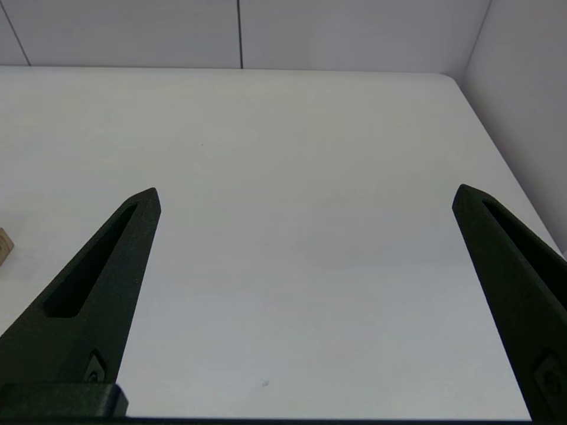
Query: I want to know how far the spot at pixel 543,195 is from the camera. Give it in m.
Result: 0.478 m from the camera.
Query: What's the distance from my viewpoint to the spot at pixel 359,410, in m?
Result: Maybe 0.288 m.
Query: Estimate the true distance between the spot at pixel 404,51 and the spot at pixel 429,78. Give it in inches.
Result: About 3.2 in, straight-line.
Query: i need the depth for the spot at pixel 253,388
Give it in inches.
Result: That's 11.7 in.
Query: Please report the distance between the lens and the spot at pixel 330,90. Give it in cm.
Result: Close to 68.1 cm.
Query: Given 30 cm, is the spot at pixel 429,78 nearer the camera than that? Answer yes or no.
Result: No.
